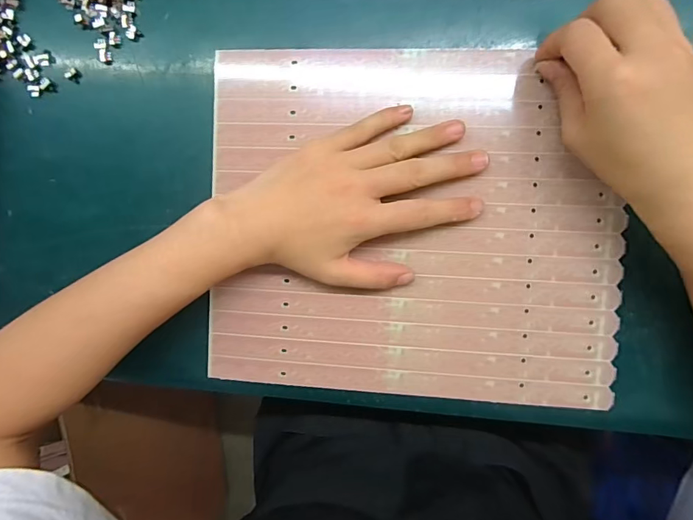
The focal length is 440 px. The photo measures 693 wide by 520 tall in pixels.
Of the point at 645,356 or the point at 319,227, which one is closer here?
the point at 319,227

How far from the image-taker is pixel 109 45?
31.7 centimetres

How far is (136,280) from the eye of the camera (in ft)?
0.878

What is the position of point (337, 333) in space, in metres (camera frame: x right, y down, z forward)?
(-0.008, 0.053, 0.318)

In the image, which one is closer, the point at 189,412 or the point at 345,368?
the point at 345,368

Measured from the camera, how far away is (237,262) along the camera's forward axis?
28.3 cm

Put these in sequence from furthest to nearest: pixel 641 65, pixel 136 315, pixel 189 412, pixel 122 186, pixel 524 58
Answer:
pixel 189 412 > pixel 122 186 > pixel 524 58 > pixel 136 315 > pixel 641 65

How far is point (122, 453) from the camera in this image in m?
0.700

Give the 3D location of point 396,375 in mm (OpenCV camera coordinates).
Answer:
(35, 82, 314)

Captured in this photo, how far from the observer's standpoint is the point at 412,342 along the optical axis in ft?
1.027

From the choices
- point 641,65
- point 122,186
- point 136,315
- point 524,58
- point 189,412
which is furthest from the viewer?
point 189,412

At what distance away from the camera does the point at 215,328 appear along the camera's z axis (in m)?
0.325

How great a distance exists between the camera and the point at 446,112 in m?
0.303

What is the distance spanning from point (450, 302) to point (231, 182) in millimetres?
179

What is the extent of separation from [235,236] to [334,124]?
10.8 cm

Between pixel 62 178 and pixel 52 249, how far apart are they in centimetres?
5.6

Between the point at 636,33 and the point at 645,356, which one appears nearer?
the point at 636,33

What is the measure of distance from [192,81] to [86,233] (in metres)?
0.143

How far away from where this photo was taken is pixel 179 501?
0.853m

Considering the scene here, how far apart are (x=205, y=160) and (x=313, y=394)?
0.191 meters

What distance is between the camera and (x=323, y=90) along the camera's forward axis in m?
0.308

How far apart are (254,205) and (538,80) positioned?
8.02 inches

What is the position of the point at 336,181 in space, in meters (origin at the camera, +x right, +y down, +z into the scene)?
(-0.007, -0.050, 0.278)
